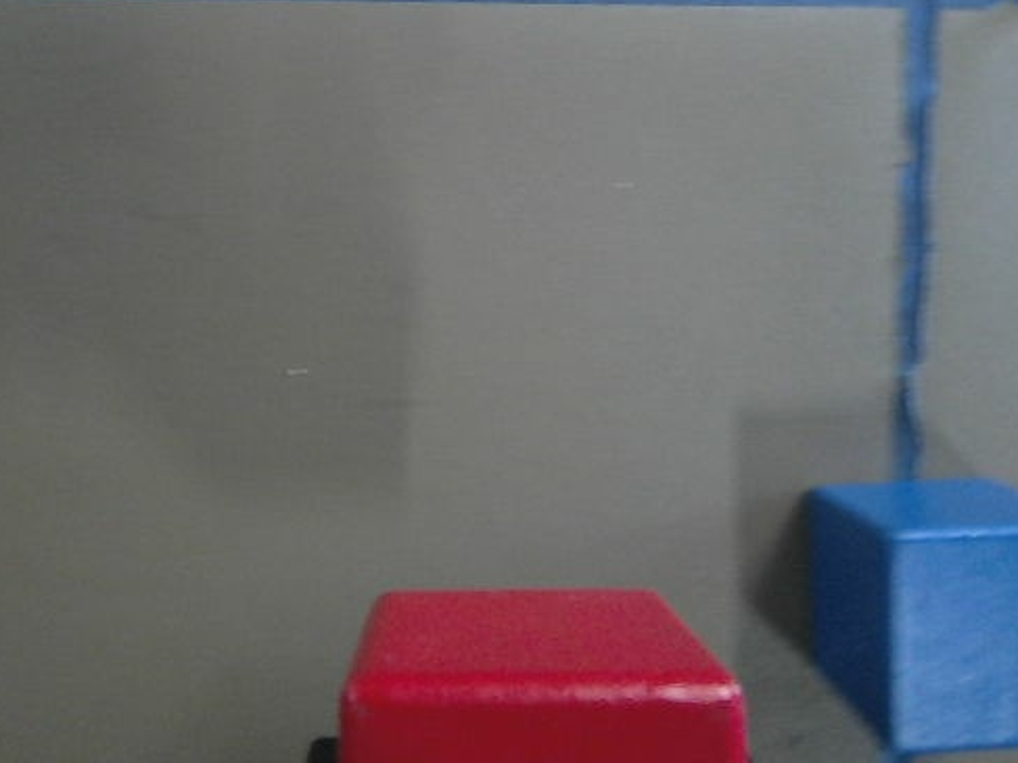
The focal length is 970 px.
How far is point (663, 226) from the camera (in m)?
0.26
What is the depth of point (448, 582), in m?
0.26
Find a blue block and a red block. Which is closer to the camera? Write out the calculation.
Blue block: at (958, 607), depth: about 21.2 cm
Red block: at (542, 680), depth: about 13.0 cm
Compare the depths: 13.0 < 21.2
Closer to the camera: red block
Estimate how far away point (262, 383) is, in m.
0.26
